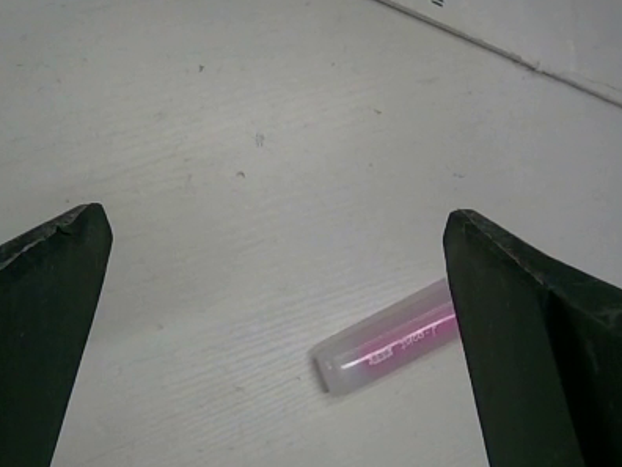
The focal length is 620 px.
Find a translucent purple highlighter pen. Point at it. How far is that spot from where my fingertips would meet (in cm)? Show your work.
Where the fingertips would meet: pixel (273, 222), depth ≈ 14.9 cm
Translucent purple highlighter pen: pixel (418, 326), depth ≈ 30.0 cm
Forward = object depth − fingertip depth = 30.0 − 14.9 = 15.1 cm
Right of the fingertips ≈ 6.5 cm
Down from the fingertips ≈ 6.8 cm
Straight-line distance = √(forward² + right² + down²) = √(15.1² + 6.5² + 6.8²) = 17.8 cm
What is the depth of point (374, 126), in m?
0.32
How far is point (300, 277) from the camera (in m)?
0.30
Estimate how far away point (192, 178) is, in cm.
29.2
